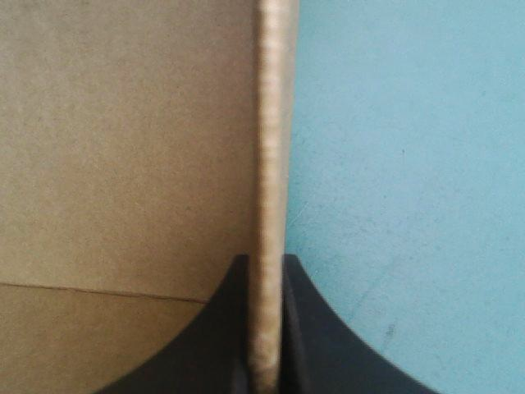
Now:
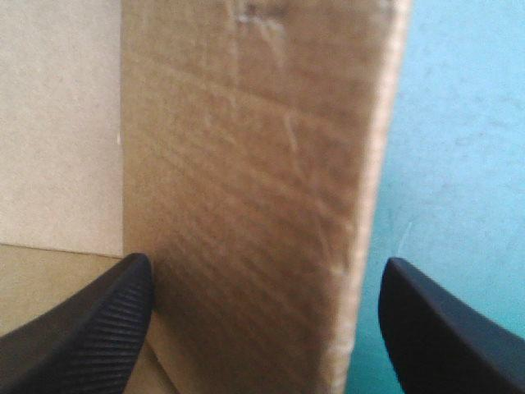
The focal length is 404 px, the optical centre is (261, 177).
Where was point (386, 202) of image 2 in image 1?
[306, 257]
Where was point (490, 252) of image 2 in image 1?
[354, 297]
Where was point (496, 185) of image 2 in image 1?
[360, 261]
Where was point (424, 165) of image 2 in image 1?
[327, 242]
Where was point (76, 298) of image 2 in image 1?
on the gripper
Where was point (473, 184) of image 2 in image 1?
[349, 258]
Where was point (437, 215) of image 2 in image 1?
[330, 270]
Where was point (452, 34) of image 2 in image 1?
[348, 184]
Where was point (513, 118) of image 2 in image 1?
[371, 229]
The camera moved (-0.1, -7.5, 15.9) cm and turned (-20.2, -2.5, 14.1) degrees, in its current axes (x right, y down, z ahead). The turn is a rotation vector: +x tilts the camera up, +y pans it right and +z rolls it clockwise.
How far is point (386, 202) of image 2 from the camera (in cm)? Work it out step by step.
In image 1: (306, 257)
Lens distortion: small
Corrected for the turn = (306, 257) rotated by (20.2, 2.5, -14.1) degrees = (324, 99)
Shift in y = 99 - 202 = -103 px
Pixels from centre = 99 - 177 = -78 px
Depth = (focal length * move down - pixels from centre * move ahead) / shift = (404 * (-7.5) - (-78) * 15.9) / (-103) = (-3030 - (-1240.2)) / (-103) = -1789.8 / (-103) = 17.4 cm
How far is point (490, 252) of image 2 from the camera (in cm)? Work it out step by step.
In image 1: (354, 297)
Lens distortion: small
Corrected for the turn = (354, 297) rotated by (20.2, 2.5, -14.1) degrees = (378, 125)
Shift in y = 125 - 252 = -127 px
Pixels from centre = 125 - 177 = -52 px
Depth = (focal length * move down - pixels from centre * move ahead) / shift = (404 * (-7.5) - (-52) * 15.9) / (-127) = (-3030 - (-826.8)) / (-127) = -2203.2 / (-127) = 17.3 cm
